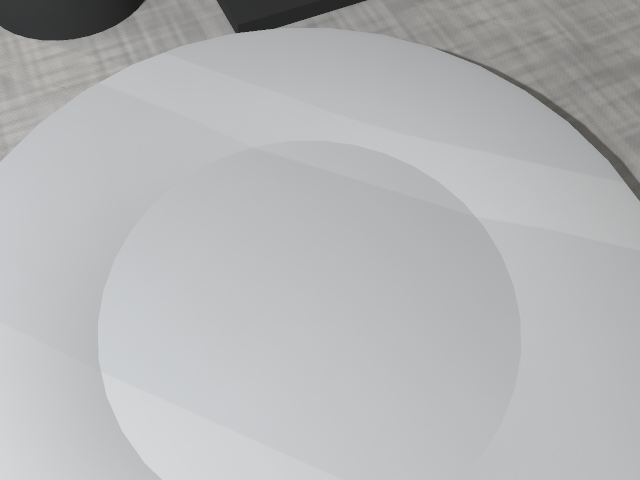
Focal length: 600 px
**Question:** hey which is further back, pixel (33, 411) or pixel (368, 14)
A: pixel (33, 411)
B: pixel (368, 14)
**Answer:** B: pixel (368, 14)

**Question:** Depth estimate for pixel (77, 288), please.
A: 197 mm
B: 114 mm
C: 339 mm
**Answer:** A: 197 mm

**Question:** How far does pixel (198, 239) lie from the point of view of this shot?
A: 321 mm
B: 210 mm
C: 491 mm
D: 751 mm
**Answer:** B: 210 mm

**Question:** What depth does the camera see pixel (606, 392) at?
A: 376 mm
B: 180 mm
**Answer:** B: 180 mm

**Question:** Give me the range from the camera to pixel (81, 285).
A: 94 mm
B: 197 mm
**Answer:** B: 197 mm

**Question:** distance camera pixel (544, 334)
A: 110 mm
B: 340 mm
C: 598 mm
D: 193 mm
**Answer:** D: 193 mm

